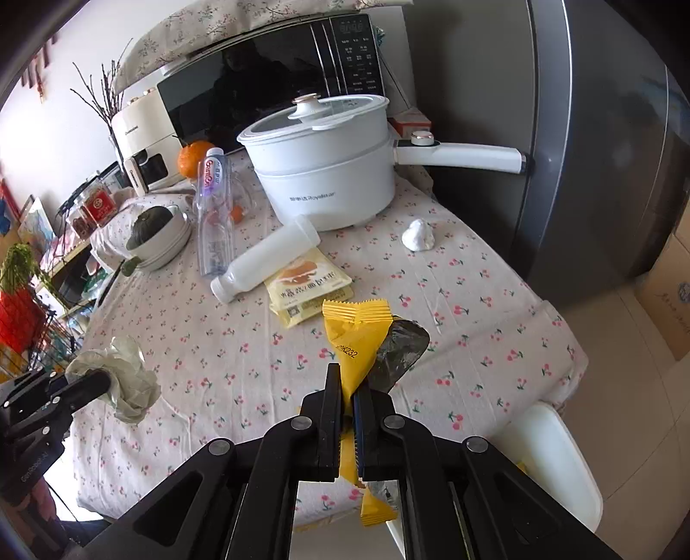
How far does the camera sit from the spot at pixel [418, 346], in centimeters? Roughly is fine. about 12 cm
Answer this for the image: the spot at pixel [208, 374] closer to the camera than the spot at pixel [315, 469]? no
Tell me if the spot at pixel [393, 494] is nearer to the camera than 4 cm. no
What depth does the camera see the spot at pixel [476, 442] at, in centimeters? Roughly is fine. about 7 cm
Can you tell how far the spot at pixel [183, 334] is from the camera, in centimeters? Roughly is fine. about 33 cm
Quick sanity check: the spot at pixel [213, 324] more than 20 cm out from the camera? yes
